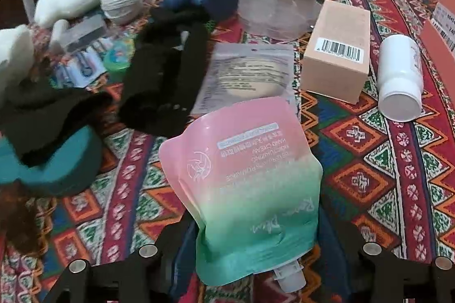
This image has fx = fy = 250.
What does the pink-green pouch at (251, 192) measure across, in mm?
It's about 60 mm across.
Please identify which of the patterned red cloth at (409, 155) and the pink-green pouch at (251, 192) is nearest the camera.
The pink-green pouch is closer.
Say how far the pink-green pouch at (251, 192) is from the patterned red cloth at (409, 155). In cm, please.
That's roughly 15.7 cm.
